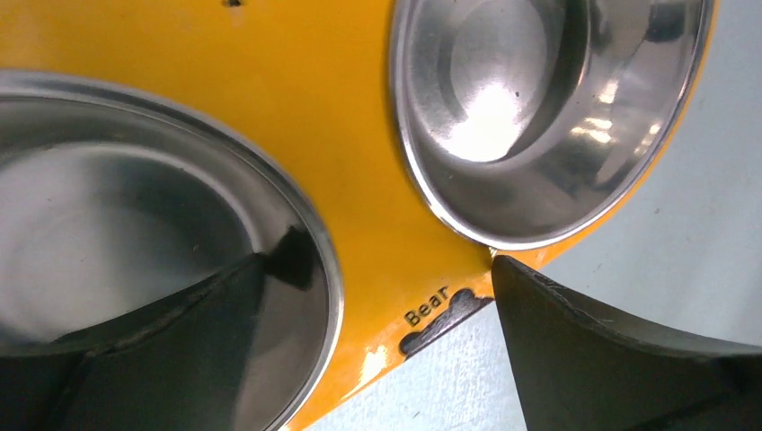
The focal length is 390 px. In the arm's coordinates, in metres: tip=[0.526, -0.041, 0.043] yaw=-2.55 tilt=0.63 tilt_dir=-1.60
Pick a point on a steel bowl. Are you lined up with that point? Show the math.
Steel bowl: at (144, 197)
Where the gripper would land if lowered vertically: (377, 262)
Gap right in the picture ≈ -0.076 m
Gap up in the picture ≈ 0.030 m
Picture right, in the arm's axes = (cos(yaw), sin(yaw)) = (cos(-2.55), sin(-2.55)) = (-0.830, -0.558)
Picture up, in the arm's axes = (-sin(yaw), cos(yaw)) = (0.558, -0.830)
Move = gap right × picture right + gap up × picture up = -0.076 × (-0.830, -0.558) + 0.030 × (0.558, -0.830) = (0.080, 0.018) m
Goal = tip + move = (0.526, -0.041) + (0.080, 0.018) = (0.606, -0.023) m
Distance to move = √(0.080² + 0.018²) = 0.082 m
Lined up (within 0.02 m)? 0.082 ≥ 0.02, so no
